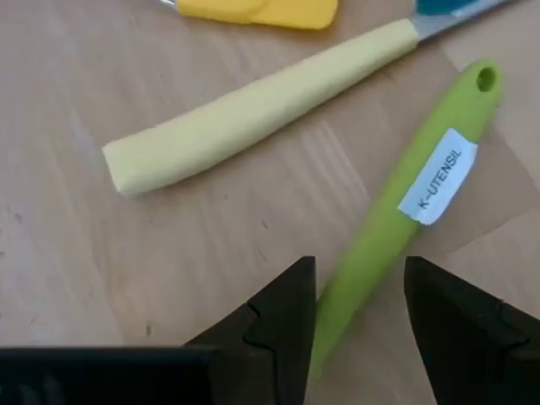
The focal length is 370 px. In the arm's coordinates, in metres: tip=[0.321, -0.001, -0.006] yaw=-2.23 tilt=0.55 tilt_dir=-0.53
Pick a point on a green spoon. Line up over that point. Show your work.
Green spoon: at (396, 229)
Going straight down, the gripper lands at: (359, 272)
Error right in the picture: about 0.010 m
Error up in the picture: about 0.012 m
Picture right, in the arm's axes = (cos(yaw), sin(yaw)) = (cos(-2.23), sin(-2.23)) = (-0.612, -0.790)
Picture up, in the arm's axes = (-sin(yaw), cos(yaw)) = (0.790, -0.612)
Move = error right * picture right + error up * picture up = 0.010 * (-0.612, -0.790) + 0.012 * (0.790, -0.612) = (0.003, -0.015) m
New position = tip + move = (0.321, -0.001) + (0.003, -0.015) = (0.324, -0.016) m
Distance to move = sqrt(0.003^2 + (-0.015)^2) = 0.015 m
Lined up already (within 0.02 m)? 0.015 < 0.02, so yes
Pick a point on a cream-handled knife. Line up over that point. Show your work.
Cream-handled knife: at (255, 111)
Going straight down, the gripper lands at: (359, 272)
Error right in the picture: about -0.031 m
Error up in the picture: about 0.048 m
Picture right, in the arm's axes = (cos(yaw), sin(yaw)) = (cos(-2.23), sin(-2.23)) = (-0.612, -0.790)
Picture up, in the arm's axes = (-sin(yaw), cos(yaw)) = (0.790, -0.612)
Move = error right * picture right + error up * picture up = -0.031 * (-0.612, -0.790) + 0.048 * (0.790, -0.612) = (0.057, -0.005) m
New position = tip + move = (0.321, -0.001) + (0.057, -0.005) = (0.378, -0.006) m
Distance to move = sqrt(0.057^2 + (-0.005)^2) = 0.057 m
Lined up already (within 0.02 m)? 0.057 >= 0.02, so no
